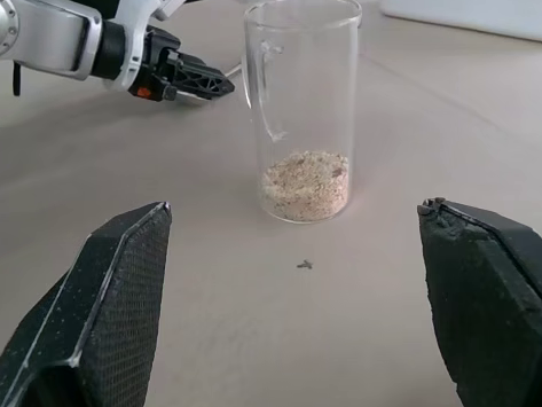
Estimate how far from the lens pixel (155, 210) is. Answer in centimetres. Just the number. 9.2
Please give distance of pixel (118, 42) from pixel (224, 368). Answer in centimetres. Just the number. 26.8
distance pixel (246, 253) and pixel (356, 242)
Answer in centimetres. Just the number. 6.3
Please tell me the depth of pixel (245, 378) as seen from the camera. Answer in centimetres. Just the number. 19.9
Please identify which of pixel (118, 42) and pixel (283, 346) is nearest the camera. pixel (283, 346)
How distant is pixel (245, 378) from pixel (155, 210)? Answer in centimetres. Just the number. 13.1
